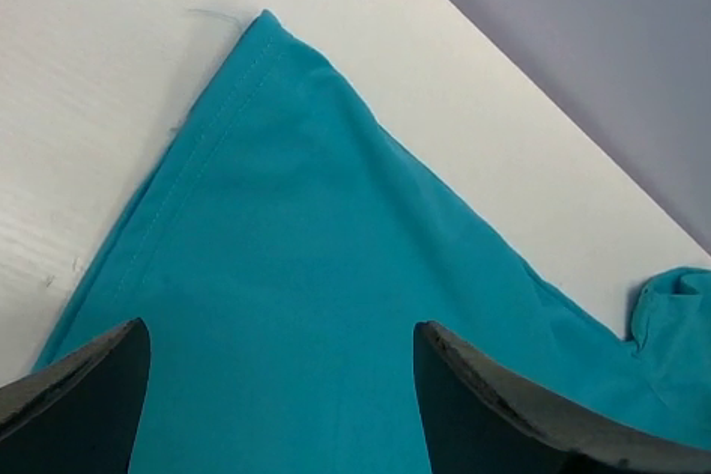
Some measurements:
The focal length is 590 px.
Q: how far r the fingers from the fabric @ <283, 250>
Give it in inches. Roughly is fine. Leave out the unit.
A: 5
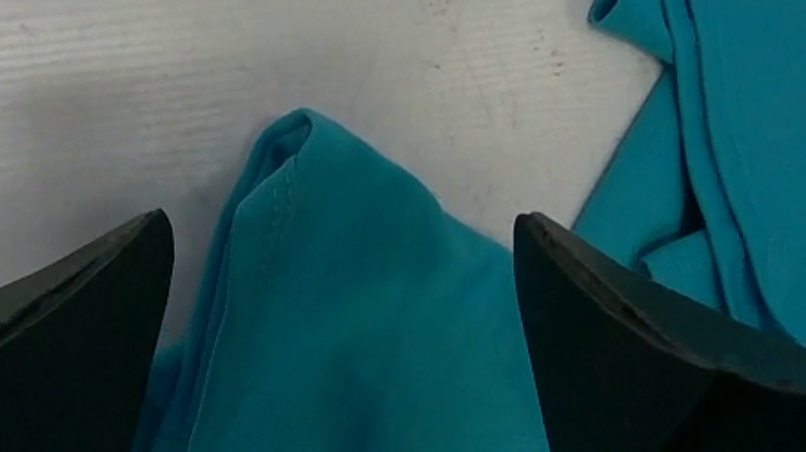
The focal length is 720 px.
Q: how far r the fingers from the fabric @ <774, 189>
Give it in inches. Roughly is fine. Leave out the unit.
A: 7
